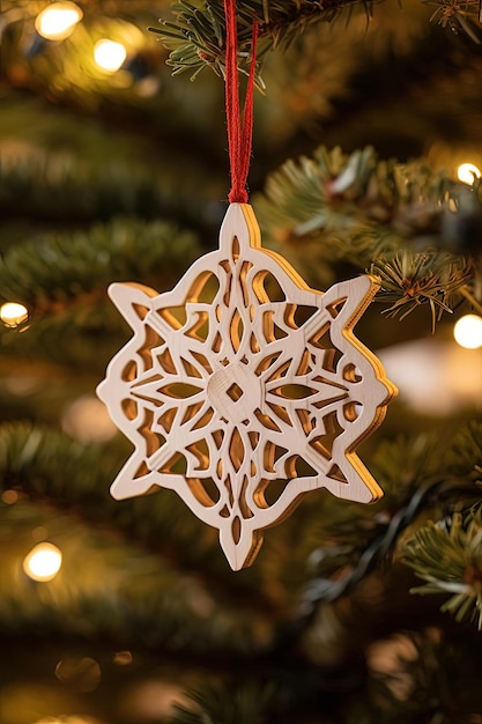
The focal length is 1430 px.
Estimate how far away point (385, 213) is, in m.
0.383
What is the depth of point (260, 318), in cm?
36.6
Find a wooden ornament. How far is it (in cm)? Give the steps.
Position in the image: (246, 388)
Edges: (232, 204), (253, 558)
Apparent size = sqrt((253 - 232)^2 + (558 - 204)^2) = 355 px
Actual size: about 9.2 cm
Depth = focal length * actual size / apparent size = 1430 * 9.2 / 355 = 37.1 cm
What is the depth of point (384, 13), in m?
0.490
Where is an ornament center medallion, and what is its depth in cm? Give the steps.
Position in the image: (235, 392)
Edges: (225, 367), (244, 422)
Apparent size = sqrt((244 - 225)^2 + (422 - 367)^2) = 58 px
Actual size: about 1.5 cm
Depth = focal length * actual size / apparent size = 1430 * 1.5 / 58 = 37.0 cm
